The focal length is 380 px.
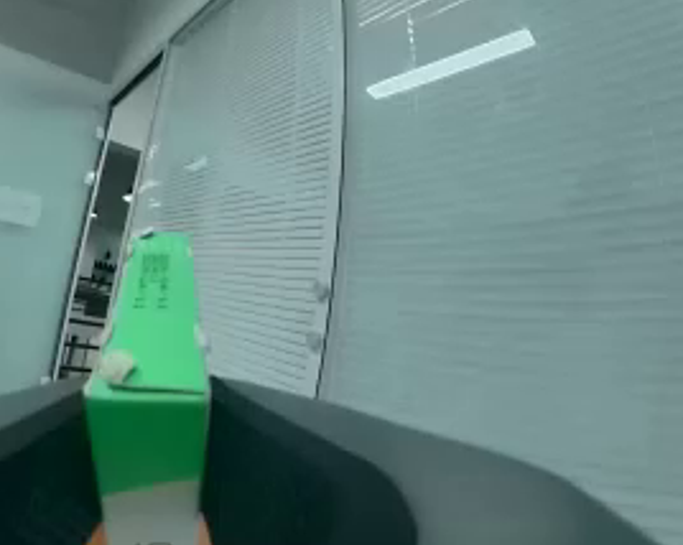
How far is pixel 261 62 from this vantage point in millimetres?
1053

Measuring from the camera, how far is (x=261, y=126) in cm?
101.0

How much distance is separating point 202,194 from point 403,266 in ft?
2.390

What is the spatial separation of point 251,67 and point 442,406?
1033 millimetres

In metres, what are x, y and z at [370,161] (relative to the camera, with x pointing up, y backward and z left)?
(0.210, -0.770, -0.064)

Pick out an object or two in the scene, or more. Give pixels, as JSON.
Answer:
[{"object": "bandage box", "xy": [149, 383]}]

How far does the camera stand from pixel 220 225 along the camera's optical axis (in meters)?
1.061

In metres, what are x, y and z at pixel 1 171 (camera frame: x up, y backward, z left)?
(0.539, -1.590, 1.946)

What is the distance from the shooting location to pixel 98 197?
7.540 feet

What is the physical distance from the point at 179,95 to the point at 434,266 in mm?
1263

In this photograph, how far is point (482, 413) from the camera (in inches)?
23.59

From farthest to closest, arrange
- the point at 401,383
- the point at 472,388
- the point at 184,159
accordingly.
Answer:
1. the point at 184,159
2. the point at 401,383
3. the point at 472,388

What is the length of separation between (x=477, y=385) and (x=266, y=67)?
95.4 cm

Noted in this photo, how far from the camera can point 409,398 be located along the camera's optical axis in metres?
0.672

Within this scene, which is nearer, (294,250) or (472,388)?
(472,388)

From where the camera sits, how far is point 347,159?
2.635ft

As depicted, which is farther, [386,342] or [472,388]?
[386,342]

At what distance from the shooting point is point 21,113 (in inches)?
64.10
